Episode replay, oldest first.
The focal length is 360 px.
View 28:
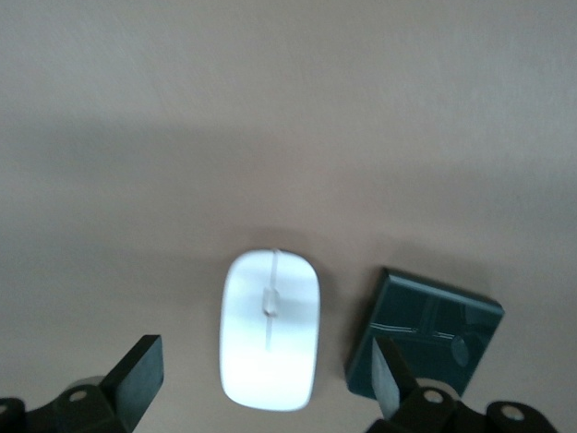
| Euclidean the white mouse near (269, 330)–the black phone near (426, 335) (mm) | 94 |
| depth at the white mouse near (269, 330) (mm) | 206 |
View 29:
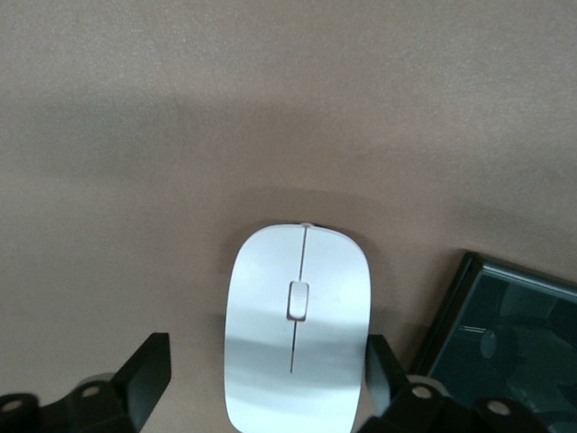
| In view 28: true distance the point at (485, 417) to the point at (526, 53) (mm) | 175 |
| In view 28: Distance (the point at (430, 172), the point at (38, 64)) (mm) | 229 |
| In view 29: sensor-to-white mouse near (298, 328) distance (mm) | 134 |
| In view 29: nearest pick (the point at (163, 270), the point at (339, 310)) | point at (339, 310) |
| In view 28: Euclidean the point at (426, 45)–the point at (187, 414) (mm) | 281 |
